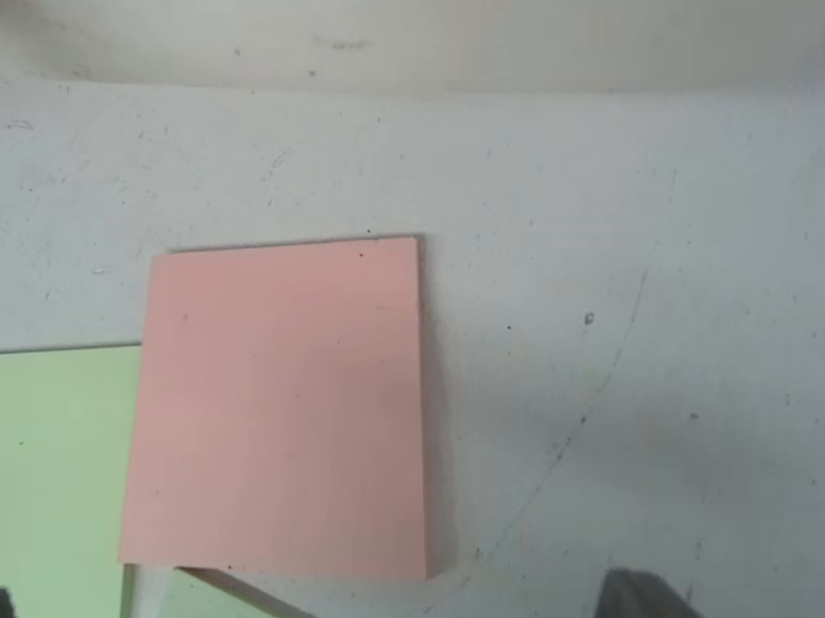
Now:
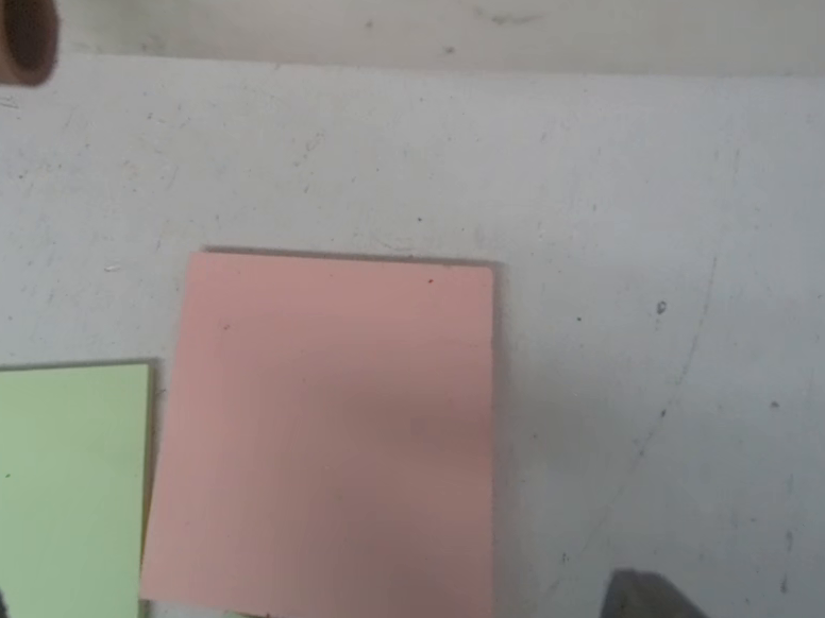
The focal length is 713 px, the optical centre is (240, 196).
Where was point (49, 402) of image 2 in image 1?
[38, 384]
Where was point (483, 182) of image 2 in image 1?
[428, 192]
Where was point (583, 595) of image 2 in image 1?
[496, 577]
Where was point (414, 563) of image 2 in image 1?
[341, 538]
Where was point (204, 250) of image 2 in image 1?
[178, 253]
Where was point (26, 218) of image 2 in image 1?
[31, 224]
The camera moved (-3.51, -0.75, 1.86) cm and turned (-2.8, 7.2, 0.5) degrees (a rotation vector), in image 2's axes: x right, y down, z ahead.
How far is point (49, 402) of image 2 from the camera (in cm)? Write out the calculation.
In image 1: (38, 384)
Lens distortion: small, but non-square pixels can throw off triangulation
Depth ≈ 18.0 cm
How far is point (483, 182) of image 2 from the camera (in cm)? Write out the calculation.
In image 1: (428, 192)
Lens distortion: small
With the camera's turn undone = (428, 192) rotated by (2.8, -7.2, -0.5) degrees = (335, 156)
Disparity in x = 335 − 483 = -148 px
Pixels from centre = 335 − 240 = 95 px
Depth = (focal length × move right − pixels from centre × move ahead) / disparity = (713 × (-3.51) − 95 × 1.86) / (-148) = (-2502.63 − 176.7) / (-148) = -2679.33 / (-148) = 18.1 cm
